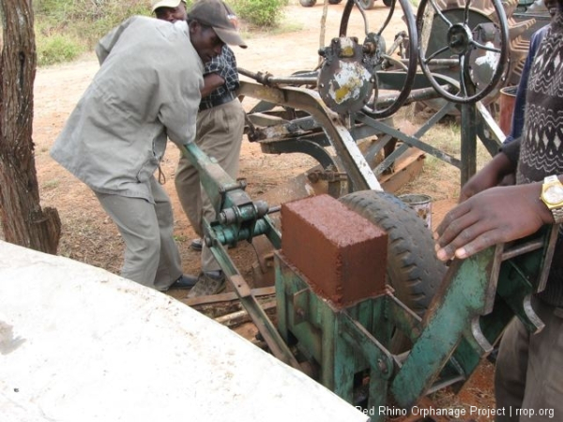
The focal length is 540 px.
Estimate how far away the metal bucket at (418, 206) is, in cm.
356.4
